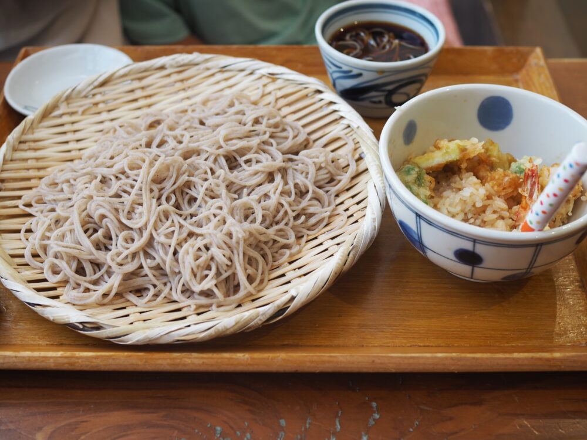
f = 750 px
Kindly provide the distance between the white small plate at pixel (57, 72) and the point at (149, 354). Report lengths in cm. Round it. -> around 29 centimetres
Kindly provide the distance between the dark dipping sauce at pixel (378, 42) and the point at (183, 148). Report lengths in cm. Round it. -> around 17 centimetres
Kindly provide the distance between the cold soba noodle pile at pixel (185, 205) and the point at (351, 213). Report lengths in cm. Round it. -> around 10 centimetres
